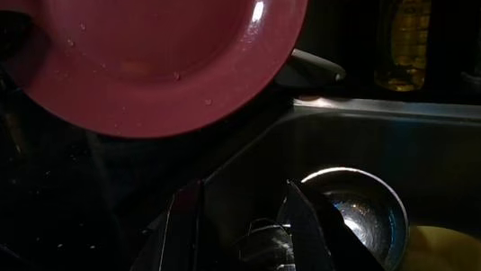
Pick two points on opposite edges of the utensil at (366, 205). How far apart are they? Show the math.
True span ≈ 13.5 cm
Endpoints: (330, 168), (405, 246)
Span in pixels = √((405 - 330)² + (246 - 168)²) = 108 px
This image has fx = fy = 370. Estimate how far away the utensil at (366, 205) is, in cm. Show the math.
Distance from the camera = focal length · true span / span in pixels = 370 · 13.5 / 108 = 46.2 cm
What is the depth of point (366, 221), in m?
0.460
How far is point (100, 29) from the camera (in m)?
0.247
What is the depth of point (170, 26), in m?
0.246
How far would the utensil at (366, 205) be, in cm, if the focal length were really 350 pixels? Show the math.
Distance from the camera = focal length · true span / span in pixels = 350 · 13.5 / 108 = 43.8 cm
